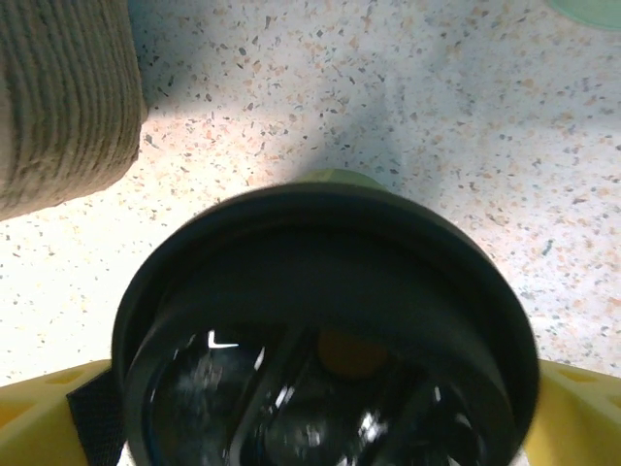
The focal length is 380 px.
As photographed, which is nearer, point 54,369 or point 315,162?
point 315,162

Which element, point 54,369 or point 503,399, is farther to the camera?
point 54,369

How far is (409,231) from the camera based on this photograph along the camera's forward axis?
0.198 ft

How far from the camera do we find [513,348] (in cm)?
6.5

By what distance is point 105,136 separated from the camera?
111 millimetres

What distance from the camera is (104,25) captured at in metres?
0.107

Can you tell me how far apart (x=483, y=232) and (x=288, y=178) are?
9.4 centimetres

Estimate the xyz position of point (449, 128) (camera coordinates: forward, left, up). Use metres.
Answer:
(0.162, -0.059, 0.046)

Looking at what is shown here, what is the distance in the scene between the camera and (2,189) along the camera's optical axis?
0.272 feet

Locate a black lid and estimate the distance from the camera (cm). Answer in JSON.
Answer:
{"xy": [330, 330], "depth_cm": 5.2}

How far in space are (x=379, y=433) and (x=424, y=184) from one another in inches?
5.07

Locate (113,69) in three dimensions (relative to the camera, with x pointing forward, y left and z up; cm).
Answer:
(10.9, 5.8, 4.9)

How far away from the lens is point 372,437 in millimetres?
61

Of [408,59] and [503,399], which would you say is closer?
[503,399]

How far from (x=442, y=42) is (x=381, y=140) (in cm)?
4.5

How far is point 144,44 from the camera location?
0.162 m

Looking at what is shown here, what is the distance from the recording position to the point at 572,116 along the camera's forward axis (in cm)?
15.5

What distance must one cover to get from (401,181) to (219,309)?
0.134 m
